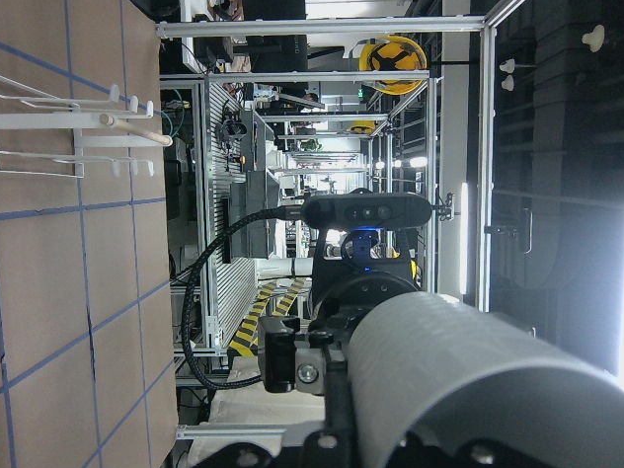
Comparing point column 362, row 458 with point column 41, row 410, the nearer to the camera is point column 362, row 458.
In this image, the depth of point column 117, row 369 is roughly 39.4 in.
A straight line from point column 471, row 257 to point column 117, row 369 would be 39.8 in long.
The straight-line distance between point column 155, row 347 and point column 41, row 410 is 20.0 in.
Point column 389, row 317 and point column 26, row 277 differ in depth, and the closer of them is point column 389, row 317.
Along the camera's viewing axis, point column 471, row 257 is 54.4 in out.
Point column 155, row 347 is at a depth of 48.7 in.
